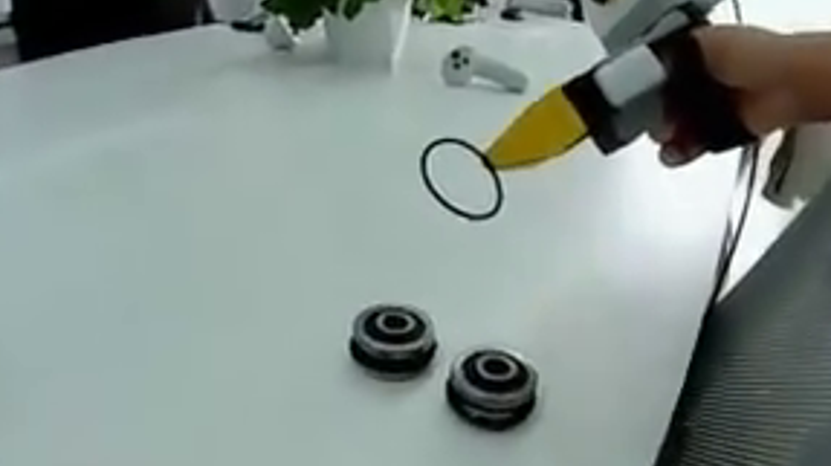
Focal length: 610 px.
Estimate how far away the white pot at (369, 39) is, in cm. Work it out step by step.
True span ~ 12.8 cm
Edge pixels: (328, 31), (406, 31)
Span in pixels = 406 - 328 = 78 px
Depth = focal length * true span / span in pixels = 610 * 12.8 / 78 = 100.1 cm
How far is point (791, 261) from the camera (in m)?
0.33
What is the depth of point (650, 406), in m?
0.29
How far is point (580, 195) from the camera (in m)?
0.53
